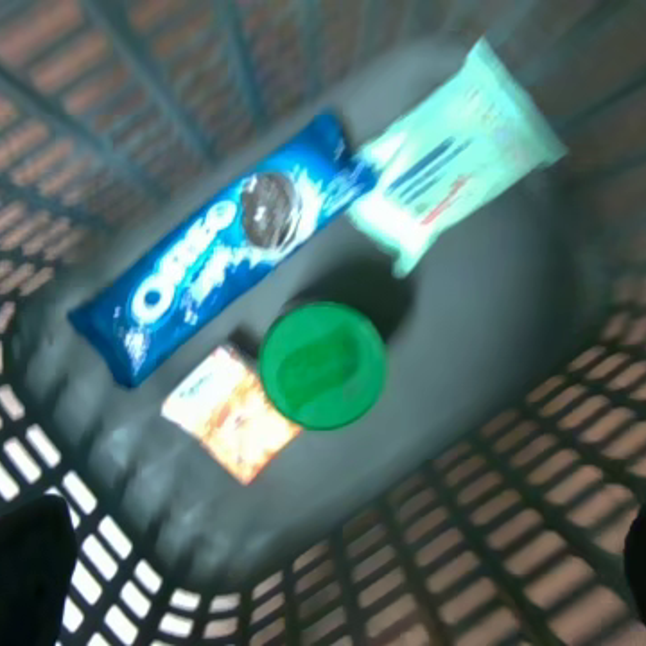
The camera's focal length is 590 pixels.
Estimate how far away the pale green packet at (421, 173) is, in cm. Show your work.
True size: about 13.2 cm
Edges: (355, 225), (526, 94)
Apparent size = sqrt((526 - 355)^2 + (225 - 94)^2) = 215 px
Depth = focal length * true size / apparent size = 590 * 13.2 / 215 = 36.2 cm
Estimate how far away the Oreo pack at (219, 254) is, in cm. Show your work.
True size: about 19.6 cm
Edges: (98, 353), (349, 149)
Apparent size = sqrt((349 - 98)^2 + (353 - 149)^2) = 323 px
Depth = focal length * true size / apparent size = 590 * 19.6 / 323 = 35.8 cm
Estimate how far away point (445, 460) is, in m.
0.364
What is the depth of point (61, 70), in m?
0.175
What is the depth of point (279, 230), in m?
0.351
